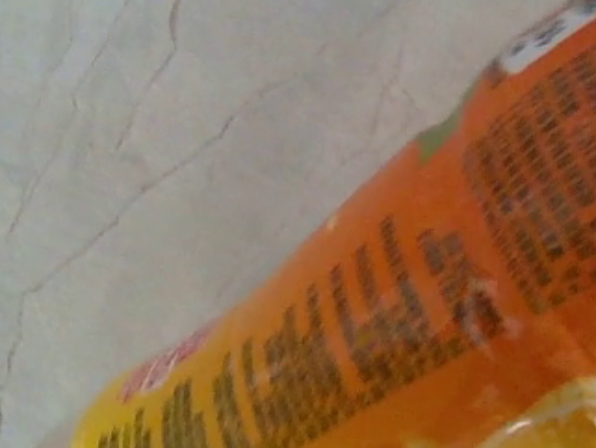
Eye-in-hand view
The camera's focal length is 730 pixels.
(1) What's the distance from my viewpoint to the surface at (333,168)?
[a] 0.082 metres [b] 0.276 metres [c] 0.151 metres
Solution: c
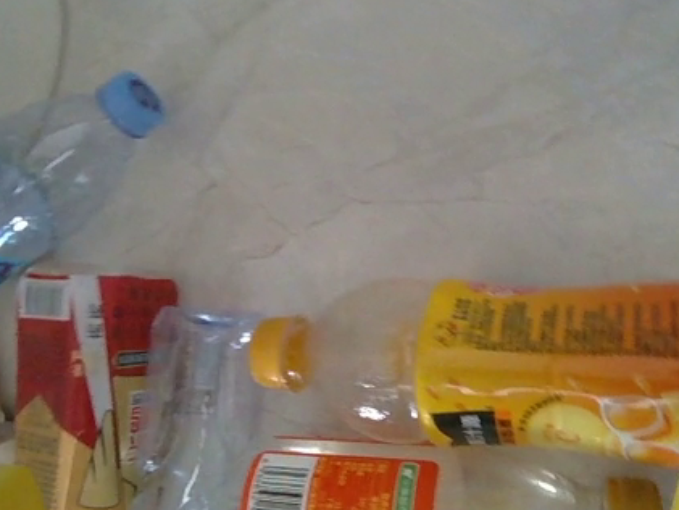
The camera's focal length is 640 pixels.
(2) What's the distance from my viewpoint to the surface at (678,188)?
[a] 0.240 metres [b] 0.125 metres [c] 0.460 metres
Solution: a
